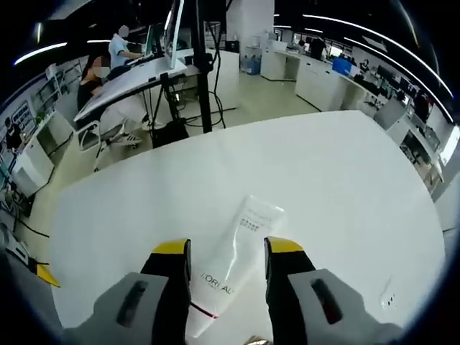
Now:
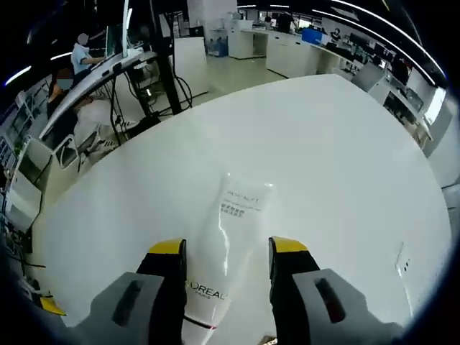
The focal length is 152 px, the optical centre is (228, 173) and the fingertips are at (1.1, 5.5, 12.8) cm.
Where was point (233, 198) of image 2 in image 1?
[251, 215]
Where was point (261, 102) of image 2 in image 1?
[288, 133]
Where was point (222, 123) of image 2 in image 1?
[252, 148]
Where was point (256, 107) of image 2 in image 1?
[284, 137]
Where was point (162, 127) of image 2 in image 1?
[194, 141]
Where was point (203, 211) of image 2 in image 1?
[222, 222]
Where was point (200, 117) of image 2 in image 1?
[232, 138]
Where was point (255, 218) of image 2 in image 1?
[267, 234]
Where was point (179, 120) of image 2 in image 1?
[213, 137]
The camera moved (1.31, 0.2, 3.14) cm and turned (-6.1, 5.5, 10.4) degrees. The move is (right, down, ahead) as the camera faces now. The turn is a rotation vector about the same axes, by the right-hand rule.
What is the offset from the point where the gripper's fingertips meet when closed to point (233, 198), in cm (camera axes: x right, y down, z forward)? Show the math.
Same point in image 1: (251, 215)
Lens distortion: small
Corrected for the turn = (251, 215) rotated by (6.1, -5.5, -10.4) degrees = (241, 194)
Parallax in x = 241 − 233 = 8 px, too small to triangulate
Depth by eye ≈ 16.7 cm
Right of the camera = (x − centre x) × depth / focal length = (233 − 228) × 16.7 / 152 = 0.5 cm
Down from the camera = (y − centre y) × depth / focal length = (198 − 173) × 16.7 / 152 = 2.7 cm
From the fingertips = (right, down, depth) − fingertips = (0.5, 2.7, 16.7) − (1.1, 5.5, 12.8) = (-0.6, -2.8, 3.9) cm
Between the fingers? no
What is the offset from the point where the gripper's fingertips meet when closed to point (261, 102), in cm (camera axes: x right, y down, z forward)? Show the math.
Same point in image 1: (288, 133)
Lens distortion: small
Corrected for the turn = (288, 133) rotated by (6.1, -5.5, -10.4) degrees = (264, 108)
Parallax in y = 108 − 102 = 6 px, too small to triangulate
Depth by eye ≈ 27.1 cm
Right of the camera ≈ 6.5 cm
Down from the camera ≈ -13.9 cm
From the fingertips = (right, down, depth) − fingertips = (6.5, -13.9, 27.1) − (1.1, 5.5, 12.8) = (5.4, -19.4, 14.3) cm
Between the fingers? no
